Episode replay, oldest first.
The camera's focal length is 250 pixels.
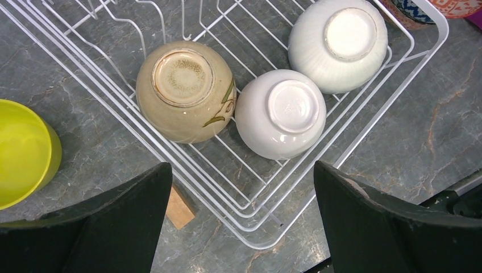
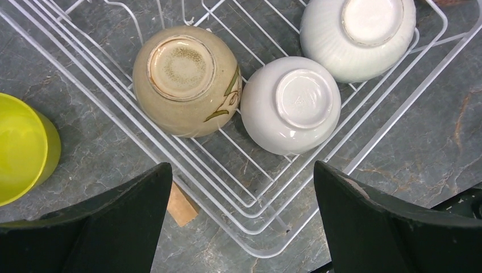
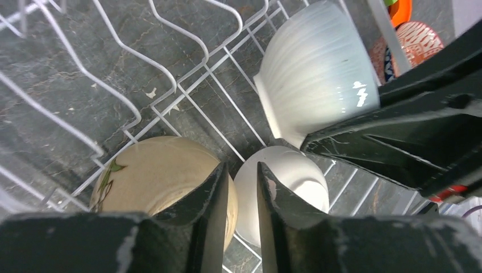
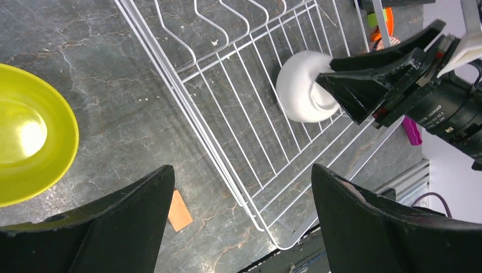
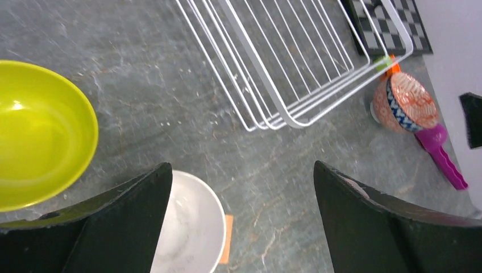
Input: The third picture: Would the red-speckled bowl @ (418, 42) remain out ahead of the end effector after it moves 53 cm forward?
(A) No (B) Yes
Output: A
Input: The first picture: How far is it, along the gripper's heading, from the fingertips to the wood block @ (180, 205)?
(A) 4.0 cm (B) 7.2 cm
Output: A
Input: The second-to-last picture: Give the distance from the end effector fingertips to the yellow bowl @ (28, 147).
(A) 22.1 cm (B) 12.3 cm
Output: A
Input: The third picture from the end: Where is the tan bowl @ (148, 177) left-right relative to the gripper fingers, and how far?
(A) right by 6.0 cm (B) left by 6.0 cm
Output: B
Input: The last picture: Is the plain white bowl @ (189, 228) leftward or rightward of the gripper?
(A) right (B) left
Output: B
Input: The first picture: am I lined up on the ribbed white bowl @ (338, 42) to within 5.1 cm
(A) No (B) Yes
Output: A
